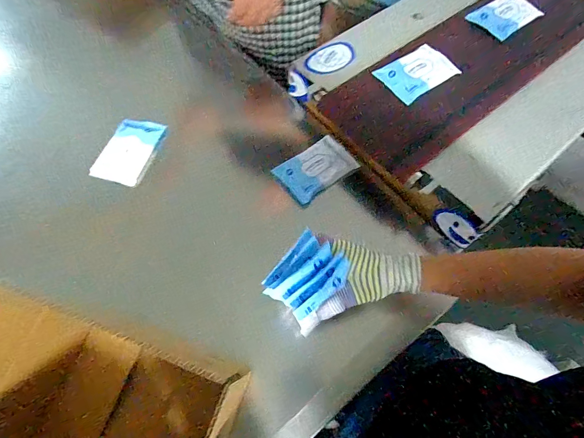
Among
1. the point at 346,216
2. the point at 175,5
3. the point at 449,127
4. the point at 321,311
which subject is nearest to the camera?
the point at 321,311

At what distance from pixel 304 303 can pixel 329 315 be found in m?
0.07

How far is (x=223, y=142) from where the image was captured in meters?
1.08

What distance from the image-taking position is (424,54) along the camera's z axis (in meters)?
0.64

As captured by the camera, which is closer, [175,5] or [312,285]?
[312,285]

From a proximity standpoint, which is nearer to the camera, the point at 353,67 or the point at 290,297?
the point at 290,297

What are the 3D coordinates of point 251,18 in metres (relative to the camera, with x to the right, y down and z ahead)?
(-0.078, -0.390, 0.661)

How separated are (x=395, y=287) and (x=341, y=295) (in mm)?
70

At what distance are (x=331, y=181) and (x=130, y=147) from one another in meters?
0.38

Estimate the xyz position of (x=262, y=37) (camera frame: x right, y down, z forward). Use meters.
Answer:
(-0.066, -0.408, 0.763)

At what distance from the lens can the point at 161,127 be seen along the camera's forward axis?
2.173ft

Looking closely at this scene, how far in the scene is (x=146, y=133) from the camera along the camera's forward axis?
65.3 cm

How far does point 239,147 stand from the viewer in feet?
3.36

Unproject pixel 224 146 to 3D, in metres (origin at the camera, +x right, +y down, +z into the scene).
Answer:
(-0.213, -0.231, 1.080)

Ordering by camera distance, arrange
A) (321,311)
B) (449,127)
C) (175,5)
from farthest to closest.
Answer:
(175,5)
(449,127)
(321,311)

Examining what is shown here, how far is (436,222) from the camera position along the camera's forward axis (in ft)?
1.86

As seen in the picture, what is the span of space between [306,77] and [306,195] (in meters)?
0.23

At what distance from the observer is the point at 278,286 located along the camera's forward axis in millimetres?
391

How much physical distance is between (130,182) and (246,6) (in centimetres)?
39.2

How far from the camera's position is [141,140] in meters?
0.64

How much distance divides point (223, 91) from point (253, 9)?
338 mm

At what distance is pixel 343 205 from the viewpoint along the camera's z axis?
0.68 m

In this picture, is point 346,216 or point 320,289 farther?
point 346,216
